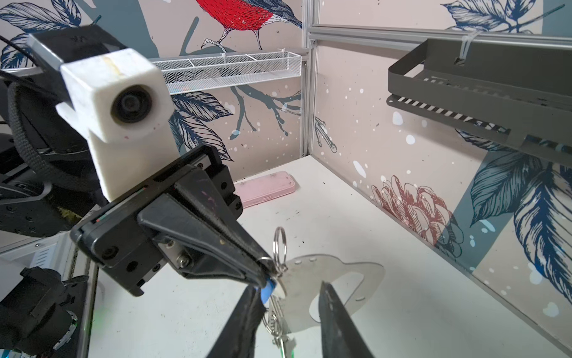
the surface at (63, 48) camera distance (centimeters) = 8.6
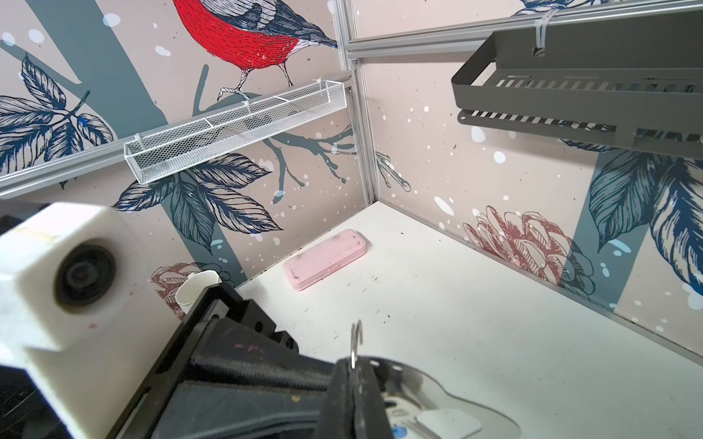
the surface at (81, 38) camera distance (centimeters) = 45.3
